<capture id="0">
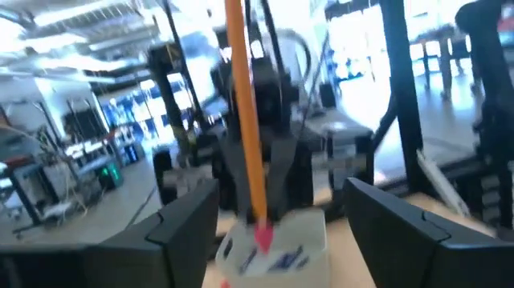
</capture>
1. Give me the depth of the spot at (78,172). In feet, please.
The depth of the spot at (78,172) is 13.4 feet.
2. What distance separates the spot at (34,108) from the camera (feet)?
The estimated depth of the spot at (34,108) from the camera is 14.1 feet.
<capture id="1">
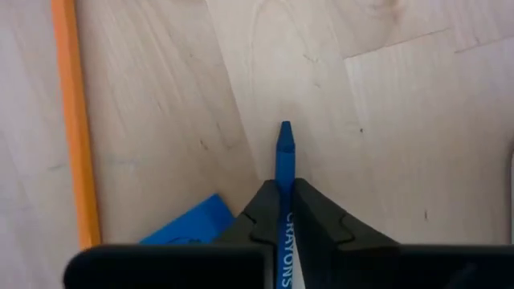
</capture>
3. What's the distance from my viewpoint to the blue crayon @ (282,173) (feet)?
The camera sees the blue crayon @ (282,173) at a depth of 0.3 feet.
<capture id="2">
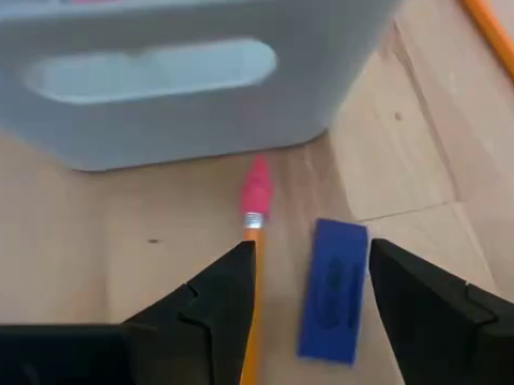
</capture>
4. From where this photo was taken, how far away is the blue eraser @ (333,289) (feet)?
Seen from the camera, the blue eraser @ (333,289) lies at a depth of 0.4 feet.
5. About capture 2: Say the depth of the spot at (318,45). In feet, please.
The spot at (318,45) appears at a camera distance of 0.3 feet.
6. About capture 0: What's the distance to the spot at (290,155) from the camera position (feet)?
The depth of the spot at (290,155) is 0.6 feet.
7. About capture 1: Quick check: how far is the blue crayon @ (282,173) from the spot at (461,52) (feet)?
Going straight from the blue crayon @ (282,173) to the spot at (461,52) covers 0.3 feet.
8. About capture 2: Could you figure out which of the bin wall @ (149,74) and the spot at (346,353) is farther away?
Of the bin wall @ (149,74) and the spot at (346,353), the one with the larger depth is the bin wall @ (149,74).
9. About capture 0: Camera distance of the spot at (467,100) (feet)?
The spot at (467,100) has a depth from the camera of 12.8 feet.
